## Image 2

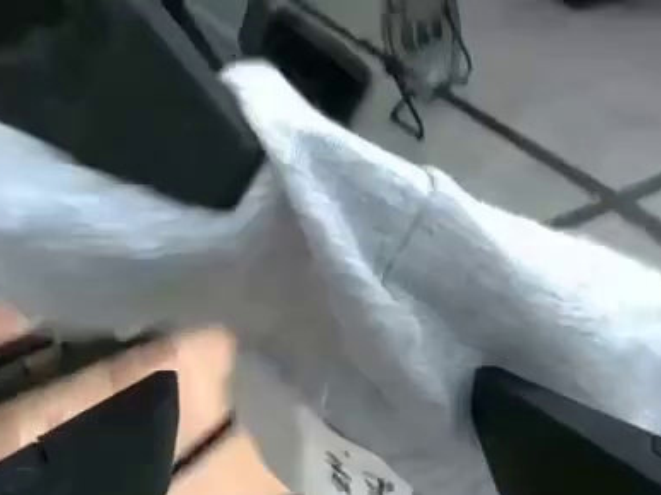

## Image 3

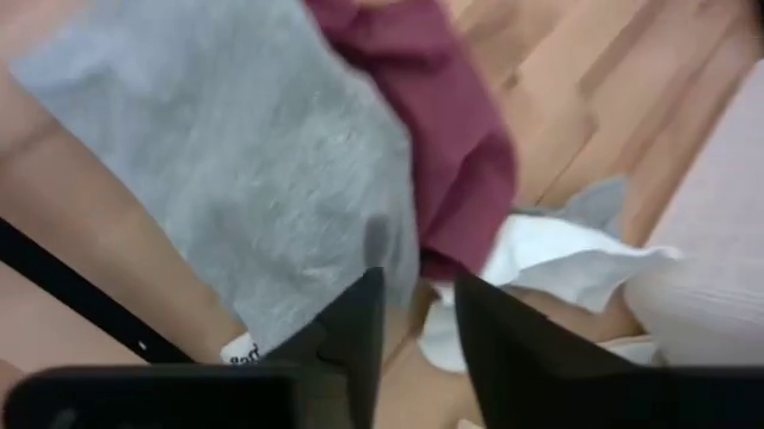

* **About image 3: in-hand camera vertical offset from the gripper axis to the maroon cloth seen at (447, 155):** 2 cm up
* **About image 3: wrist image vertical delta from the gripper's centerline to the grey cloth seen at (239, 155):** 2 cm up
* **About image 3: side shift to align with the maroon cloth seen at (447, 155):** 2 cm right
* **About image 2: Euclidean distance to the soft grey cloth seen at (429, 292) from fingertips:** 3 cm
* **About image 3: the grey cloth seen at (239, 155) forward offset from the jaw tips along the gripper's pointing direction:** 8 cm
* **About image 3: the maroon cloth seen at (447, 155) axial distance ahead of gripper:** 10 cm
